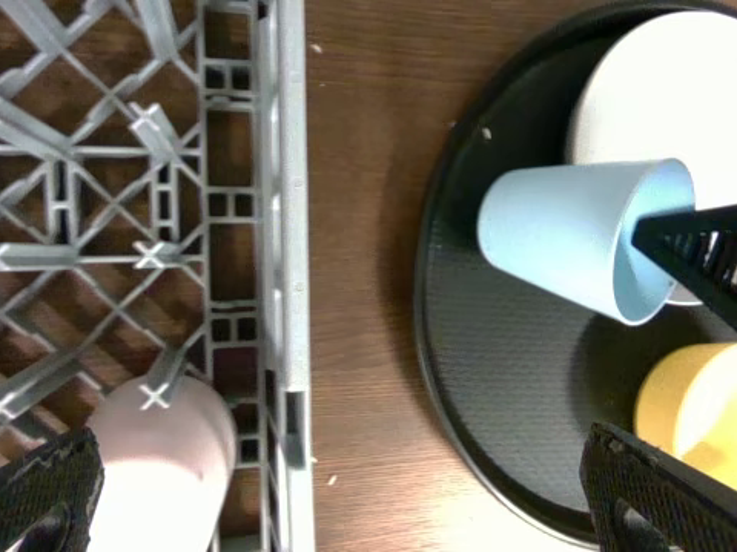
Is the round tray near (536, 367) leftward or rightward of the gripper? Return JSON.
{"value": "right"}
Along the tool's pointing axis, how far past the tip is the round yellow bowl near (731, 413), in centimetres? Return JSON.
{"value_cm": 20.2}
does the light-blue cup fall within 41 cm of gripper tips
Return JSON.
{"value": true}
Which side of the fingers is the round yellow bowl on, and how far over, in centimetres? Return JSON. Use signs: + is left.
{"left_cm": -27.5}
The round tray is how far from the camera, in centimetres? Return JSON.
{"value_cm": 32.6}
